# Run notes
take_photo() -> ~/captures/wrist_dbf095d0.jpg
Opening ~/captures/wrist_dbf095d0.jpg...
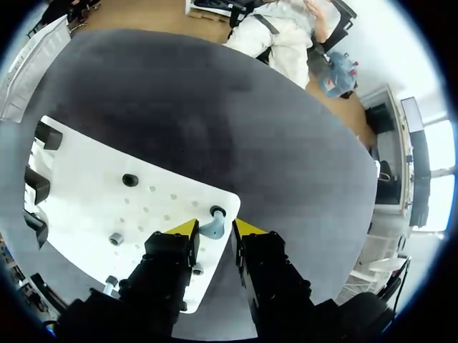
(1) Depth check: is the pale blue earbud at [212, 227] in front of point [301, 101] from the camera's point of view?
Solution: yep
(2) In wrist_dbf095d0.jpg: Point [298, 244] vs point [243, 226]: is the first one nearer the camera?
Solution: nope
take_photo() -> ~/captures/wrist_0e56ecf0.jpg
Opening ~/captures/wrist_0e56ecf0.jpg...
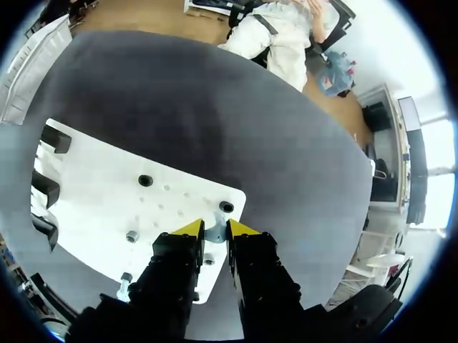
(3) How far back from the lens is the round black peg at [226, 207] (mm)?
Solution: roughly 142 mm
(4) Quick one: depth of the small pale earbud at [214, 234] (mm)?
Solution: roughly 102 mm
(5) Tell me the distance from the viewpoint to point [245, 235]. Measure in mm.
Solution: roughly 85 mm
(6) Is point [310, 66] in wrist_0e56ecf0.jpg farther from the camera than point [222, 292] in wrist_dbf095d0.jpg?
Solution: yep
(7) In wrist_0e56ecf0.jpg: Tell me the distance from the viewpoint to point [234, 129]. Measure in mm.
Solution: roughly 162 mm
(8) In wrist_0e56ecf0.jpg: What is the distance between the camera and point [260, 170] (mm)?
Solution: roughly 166 mm
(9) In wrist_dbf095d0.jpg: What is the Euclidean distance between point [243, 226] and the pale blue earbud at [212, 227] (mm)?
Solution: roughly 21 mm
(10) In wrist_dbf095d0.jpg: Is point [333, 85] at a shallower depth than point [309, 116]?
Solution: nope
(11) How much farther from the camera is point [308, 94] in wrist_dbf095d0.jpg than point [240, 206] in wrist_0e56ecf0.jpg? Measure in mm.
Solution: 30 mm
